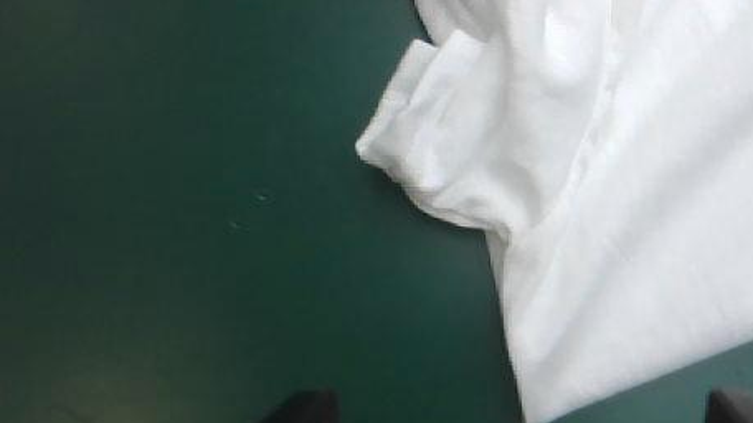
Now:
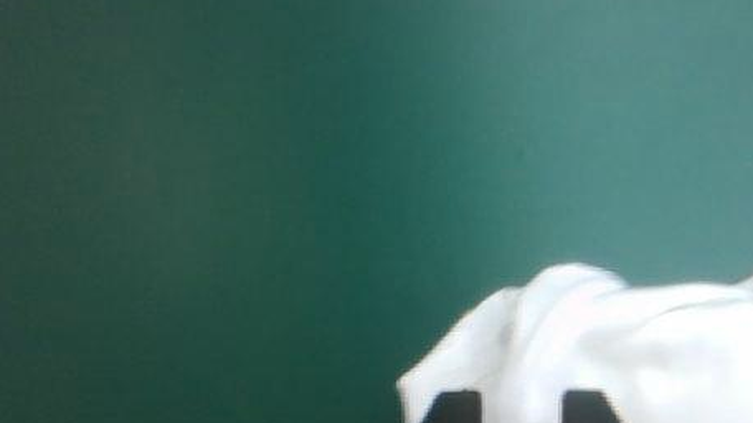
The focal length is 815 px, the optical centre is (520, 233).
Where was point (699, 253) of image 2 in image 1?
out of view
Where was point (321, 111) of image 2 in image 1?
out of view
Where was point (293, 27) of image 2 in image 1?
out of view
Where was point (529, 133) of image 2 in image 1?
out of view
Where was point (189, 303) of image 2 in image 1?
out of view
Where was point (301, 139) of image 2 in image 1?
out of view
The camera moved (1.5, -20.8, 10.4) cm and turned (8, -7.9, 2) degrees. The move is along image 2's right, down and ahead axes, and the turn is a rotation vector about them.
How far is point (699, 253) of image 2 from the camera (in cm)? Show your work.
Match in image 1: out of view, so can't triangulate
Depth ≈ 23.0 cm
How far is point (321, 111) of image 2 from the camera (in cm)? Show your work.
Match in image 1: out of view, so can't triangulate
Depth ≈ 24.8 cm
